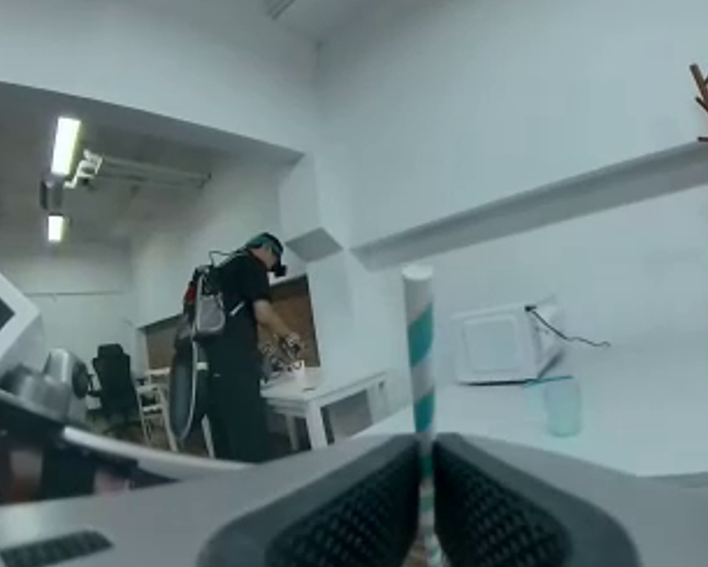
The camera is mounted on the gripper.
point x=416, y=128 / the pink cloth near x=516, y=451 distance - Pink cloth not found
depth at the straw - 0.10 m
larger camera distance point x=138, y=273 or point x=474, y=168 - Point x=138, y=273
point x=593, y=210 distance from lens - 1.28 m
